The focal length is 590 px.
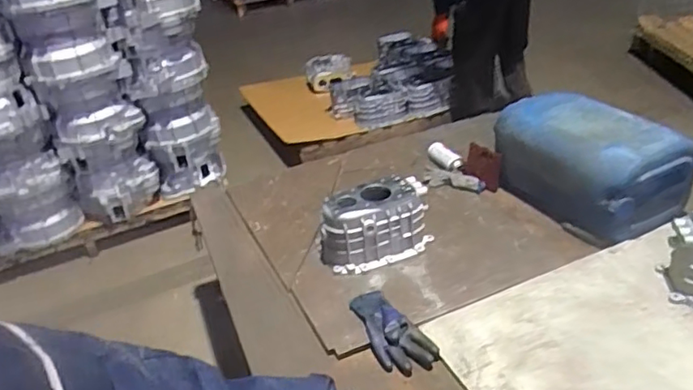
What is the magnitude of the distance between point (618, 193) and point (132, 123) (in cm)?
193.2

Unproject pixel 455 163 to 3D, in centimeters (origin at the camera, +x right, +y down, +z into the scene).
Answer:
(34.8, -10.0, 186.1)

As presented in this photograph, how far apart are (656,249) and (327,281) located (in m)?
0.82

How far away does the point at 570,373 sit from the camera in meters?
1.15

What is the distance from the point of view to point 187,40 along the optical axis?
2.46 metres

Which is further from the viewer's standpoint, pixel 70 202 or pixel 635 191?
pixel 70 202

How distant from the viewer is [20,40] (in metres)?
2.26

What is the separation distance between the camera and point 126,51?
243.6cm

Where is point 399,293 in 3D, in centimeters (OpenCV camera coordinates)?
(12.8, 23.4, 139.7)

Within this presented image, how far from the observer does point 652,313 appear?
1.25m

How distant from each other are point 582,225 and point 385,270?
0.51 m

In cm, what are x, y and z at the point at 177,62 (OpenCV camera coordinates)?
(-70.9, -55.6, 246.4)

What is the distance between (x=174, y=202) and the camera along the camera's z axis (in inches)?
104.57

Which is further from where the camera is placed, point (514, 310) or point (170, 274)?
point (170, 274)

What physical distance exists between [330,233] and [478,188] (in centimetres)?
53.3

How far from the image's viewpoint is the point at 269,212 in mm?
1794

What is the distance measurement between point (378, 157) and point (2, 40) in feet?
4.93

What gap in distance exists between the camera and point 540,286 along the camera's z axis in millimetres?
1358

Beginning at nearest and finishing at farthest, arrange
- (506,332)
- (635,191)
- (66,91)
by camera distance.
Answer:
(506,332) → (635,191) → (66,91)

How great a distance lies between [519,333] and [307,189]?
2.948 ft

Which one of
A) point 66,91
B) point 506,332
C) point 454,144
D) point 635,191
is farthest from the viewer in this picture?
point 66,91

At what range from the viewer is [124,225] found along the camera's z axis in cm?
263.2

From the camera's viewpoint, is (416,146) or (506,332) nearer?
(506,332)
